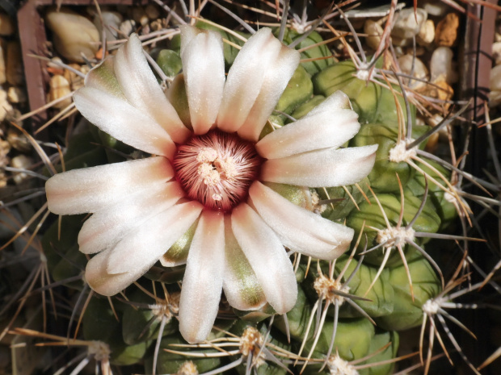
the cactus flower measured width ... 2 in
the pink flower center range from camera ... 5 in
